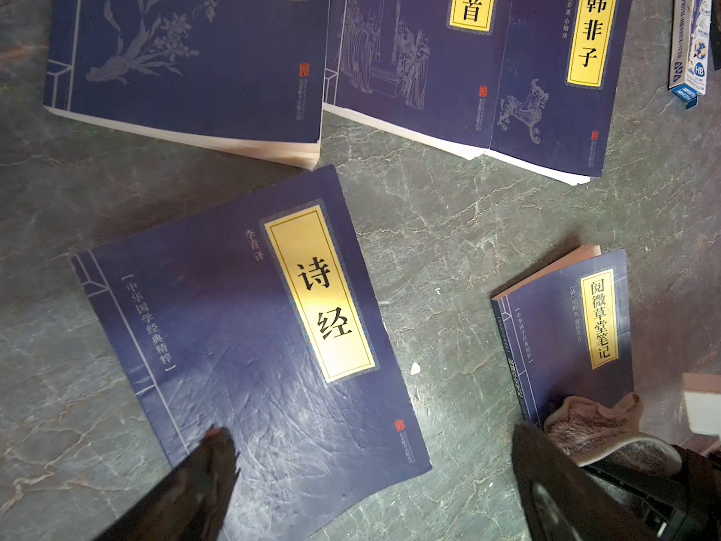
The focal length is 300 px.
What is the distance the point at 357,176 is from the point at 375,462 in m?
0.17

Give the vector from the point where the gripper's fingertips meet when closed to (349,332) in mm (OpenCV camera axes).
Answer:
(-10, -18, 74)

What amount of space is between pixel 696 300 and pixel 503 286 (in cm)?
33.5

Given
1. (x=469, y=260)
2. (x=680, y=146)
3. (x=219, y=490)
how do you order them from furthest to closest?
(x=680, y=146) → (x=469, y=260) → (x=219, y=490)

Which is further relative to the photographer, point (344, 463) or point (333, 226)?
point (344, 463)

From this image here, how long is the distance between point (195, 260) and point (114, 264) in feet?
0.11

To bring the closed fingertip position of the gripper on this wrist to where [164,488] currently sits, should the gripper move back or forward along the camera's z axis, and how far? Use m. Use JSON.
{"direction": "back", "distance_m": 0.023}

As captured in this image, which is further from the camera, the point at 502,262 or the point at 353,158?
the point at 502,262

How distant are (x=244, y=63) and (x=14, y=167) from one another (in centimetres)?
11.9

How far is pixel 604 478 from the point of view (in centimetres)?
23.0

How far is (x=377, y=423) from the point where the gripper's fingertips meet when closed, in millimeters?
94

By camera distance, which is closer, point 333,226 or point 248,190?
point 333,226

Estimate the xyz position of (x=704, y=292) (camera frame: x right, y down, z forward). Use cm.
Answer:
(45.9, 2.7, 38.4)

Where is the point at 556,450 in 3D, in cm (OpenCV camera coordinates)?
(5.2, 4.4, 7.8)

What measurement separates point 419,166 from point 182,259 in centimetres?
17.0

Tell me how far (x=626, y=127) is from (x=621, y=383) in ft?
0.86

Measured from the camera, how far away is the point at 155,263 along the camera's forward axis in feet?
0.48

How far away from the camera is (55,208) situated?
15.9cm

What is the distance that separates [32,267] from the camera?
6.15 inches

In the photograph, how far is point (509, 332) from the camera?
257mm

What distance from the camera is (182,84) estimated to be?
6.37 inches

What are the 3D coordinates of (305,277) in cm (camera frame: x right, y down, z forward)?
(-2.9, 0.4, 16.2)

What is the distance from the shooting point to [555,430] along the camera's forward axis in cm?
26.2

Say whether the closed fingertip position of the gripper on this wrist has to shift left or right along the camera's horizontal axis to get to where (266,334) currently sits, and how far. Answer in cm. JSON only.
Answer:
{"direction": "left", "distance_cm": 5.3}

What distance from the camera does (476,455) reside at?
0.25m

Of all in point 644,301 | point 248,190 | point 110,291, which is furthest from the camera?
point 644,301

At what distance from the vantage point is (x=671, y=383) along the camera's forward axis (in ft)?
1.18
